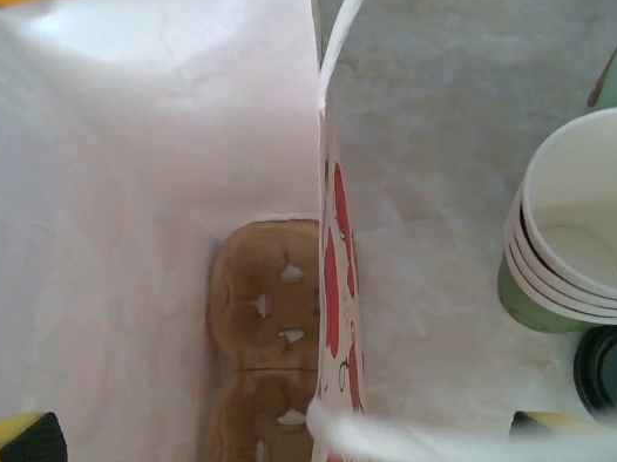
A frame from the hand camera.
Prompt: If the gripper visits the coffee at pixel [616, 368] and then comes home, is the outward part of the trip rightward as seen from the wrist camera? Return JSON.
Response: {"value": "yes"}

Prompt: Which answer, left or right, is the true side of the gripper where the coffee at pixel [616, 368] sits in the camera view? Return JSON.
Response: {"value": "right"}

